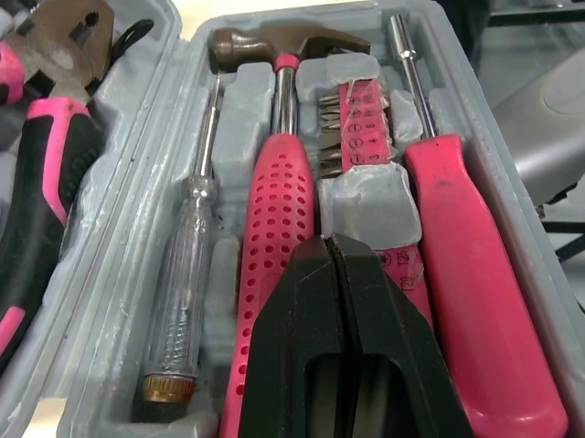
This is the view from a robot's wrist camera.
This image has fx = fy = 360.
[request] Depth comparison between the hammer at <279, 210> and the surface at <347, 41>: which is farther?
Options: the surface at <347, 41> | the hammer at <279, 210>
[reply] the surface at <347, 41>
[request] From where the camera is, is the surface at <342, 240> the more distant one compared to the surface at <156, 110>?
Options: Yes | No
[reply] No
[request] What's the length of the vector from the surface at <119, 295> to the hammer at <279, 210>?
Options: 5.0 cm | 9.1 cm
[reply] 5.0 cm
[request] The surface at <536, 132> is how far from the surface at <156, 110>?
Options: 55.3 cm | 30.1 cm
[reply] 30.1 cm
[request] What is the true 3D distance from the surface at <396, 65> to the surface at <342, 240>?
Options: 3.4 cm | 17.0 cm | 9.9 cm | 5.8 cm
[reply] 9.9 cm
[request] camera to the surface at <396, 65> distance pls
Options: 15.5 cm | 9.7 cm
[reply] 15.5 cm
